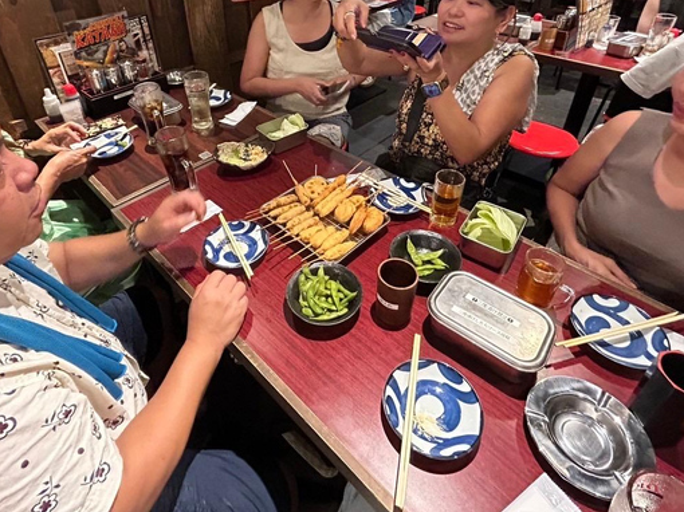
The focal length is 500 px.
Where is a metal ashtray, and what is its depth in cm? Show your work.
Location: (586, 434)
Endpoints: (533, 389), (632, 475)
Apparent size = √((632 − 533)² + (475 − 389)²) = 131 px
Actual size ≈ 14.4 cm
Distance = focal length × actual size / apparent size = 500 × 14.4 / 131 = 55.0 cm
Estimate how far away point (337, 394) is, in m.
0.60
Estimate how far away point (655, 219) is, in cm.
79.9
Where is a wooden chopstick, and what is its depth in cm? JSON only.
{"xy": [407, 430], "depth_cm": 53.8}
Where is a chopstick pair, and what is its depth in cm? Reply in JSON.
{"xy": [624, 330], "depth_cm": 61.6}
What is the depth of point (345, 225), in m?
0.84
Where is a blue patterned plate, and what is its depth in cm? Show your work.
Location: (436, 410)
Endpoints: (396, 369), (472, 449)
Apparent size = √((472 − 396)² + (449 − 369)²) = 110 px
Actual size ≈ 12.6 cm
Distance = focal length × actual size / apparent size = 500 × 12.6 / 110 = 57.3 cm
